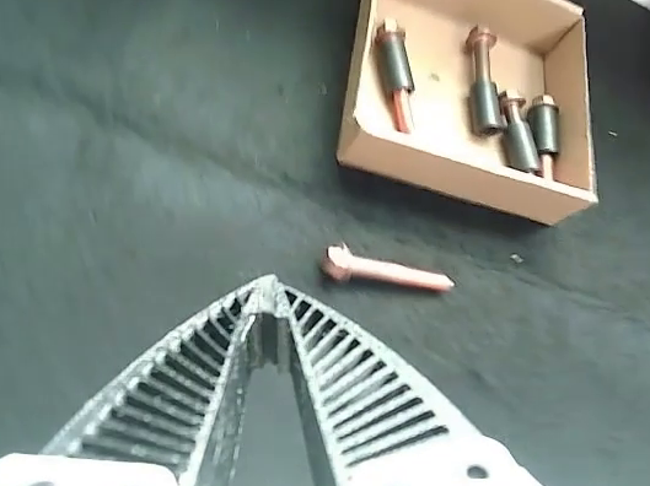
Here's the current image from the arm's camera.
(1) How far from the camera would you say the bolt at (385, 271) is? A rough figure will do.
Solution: 29 centimetres
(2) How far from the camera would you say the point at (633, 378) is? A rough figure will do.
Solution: 34 centimetres
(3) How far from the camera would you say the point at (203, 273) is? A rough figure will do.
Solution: 27 centimetres
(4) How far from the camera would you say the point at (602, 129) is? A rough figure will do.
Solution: 39 centimetres
